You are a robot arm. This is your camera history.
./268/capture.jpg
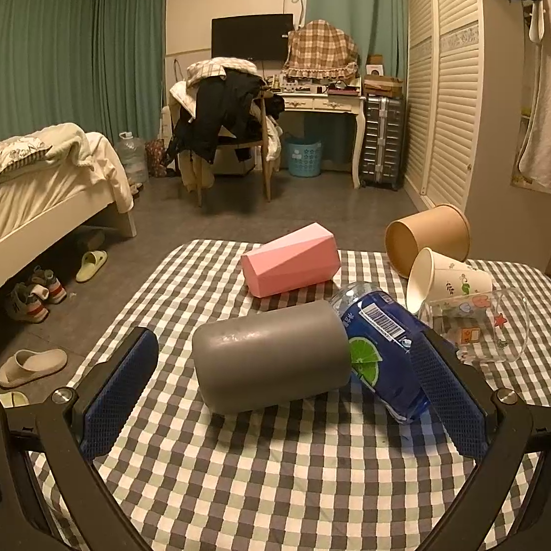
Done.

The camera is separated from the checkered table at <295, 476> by 15.9 centimeters.
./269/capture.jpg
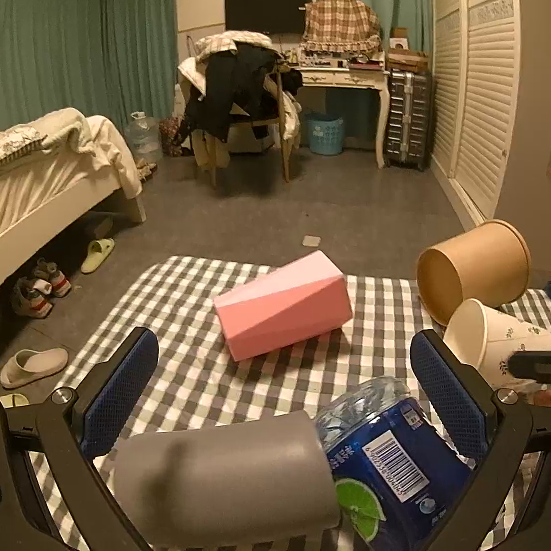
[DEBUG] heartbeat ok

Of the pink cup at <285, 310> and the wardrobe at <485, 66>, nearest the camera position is the pink cup.
